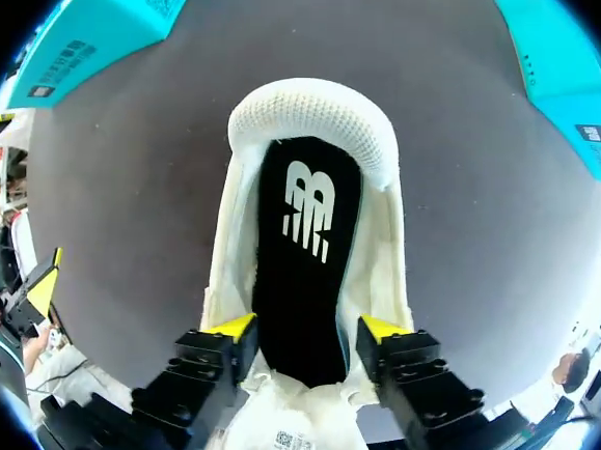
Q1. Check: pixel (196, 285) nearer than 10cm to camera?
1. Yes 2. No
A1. 2

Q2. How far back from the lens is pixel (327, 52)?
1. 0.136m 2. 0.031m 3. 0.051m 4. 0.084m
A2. 1

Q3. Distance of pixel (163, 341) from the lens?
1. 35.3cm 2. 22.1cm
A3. 2

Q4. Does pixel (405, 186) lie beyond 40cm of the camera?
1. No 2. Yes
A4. 1

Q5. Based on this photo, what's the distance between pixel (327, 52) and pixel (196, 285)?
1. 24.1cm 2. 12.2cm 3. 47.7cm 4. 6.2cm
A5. 1

